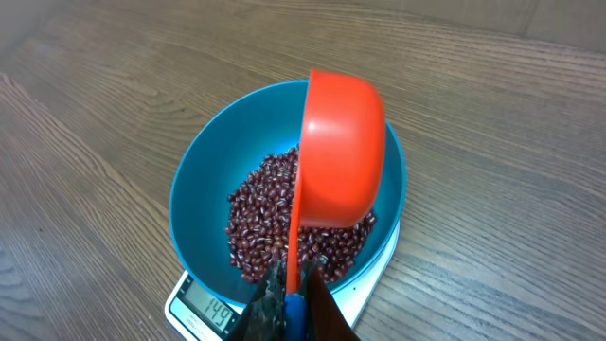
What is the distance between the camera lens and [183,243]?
0.692ft

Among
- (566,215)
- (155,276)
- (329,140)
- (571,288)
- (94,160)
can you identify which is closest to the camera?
(329,140)

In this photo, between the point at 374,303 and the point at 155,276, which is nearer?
the point at 374,303

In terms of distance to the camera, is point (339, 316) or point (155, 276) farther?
point (155, 276)

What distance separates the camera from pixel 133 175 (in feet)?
1.279

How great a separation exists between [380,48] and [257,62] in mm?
167

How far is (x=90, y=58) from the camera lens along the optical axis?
0.559 metres

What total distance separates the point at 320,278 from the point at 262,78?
1.202ft

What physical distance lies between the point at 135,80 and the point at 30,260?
0.286 meters

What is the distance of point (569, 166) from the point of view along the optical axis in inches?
10.20

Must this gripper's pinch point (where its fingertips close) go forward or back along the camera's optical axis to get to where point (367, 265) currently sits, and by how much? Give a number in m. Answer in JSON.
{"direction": "forward", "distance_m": 0.071}

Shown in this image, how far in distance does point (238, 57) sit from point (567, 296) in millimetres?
441

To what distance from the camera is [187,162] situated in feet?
0.789

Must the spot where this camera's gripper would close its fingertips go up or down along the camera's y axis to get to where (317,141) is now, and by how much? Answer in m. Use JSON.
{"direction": "up", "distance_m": 0.043}

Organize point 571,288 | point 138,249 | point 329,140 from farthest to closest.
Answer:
1. point 138,249
2. point 571,288
3. point 329,140

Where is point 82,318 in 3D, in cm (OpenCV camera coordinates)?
(-22.5, 15.5, 31.4)

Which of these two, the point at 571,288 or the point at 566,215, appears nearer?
the point at 571,288

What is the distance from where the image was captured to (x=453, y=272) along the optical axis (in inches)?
9.66

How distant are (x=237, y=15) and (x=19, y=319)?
488 millimetres

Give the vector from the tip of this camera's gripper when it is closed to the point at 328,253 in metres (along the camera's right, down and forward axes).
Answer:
(0.020, 0.026, 0.127)

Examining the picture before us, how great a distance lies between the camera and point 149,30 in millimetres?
549

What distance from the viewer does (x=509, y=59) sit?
0.323 meters

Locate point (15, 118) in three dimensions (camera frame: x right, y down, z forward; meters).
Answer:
(-0.495, -0.087, 0.530)

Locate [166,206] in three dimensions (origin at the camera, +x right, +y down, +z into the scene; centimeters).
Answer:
(-15.5, 4.4, 35.3)

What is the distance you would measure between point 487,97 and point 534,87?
43 mm

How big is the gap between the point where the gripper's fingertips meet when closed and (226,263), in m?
0.150

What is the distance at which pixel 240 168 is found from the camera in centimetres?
28.2
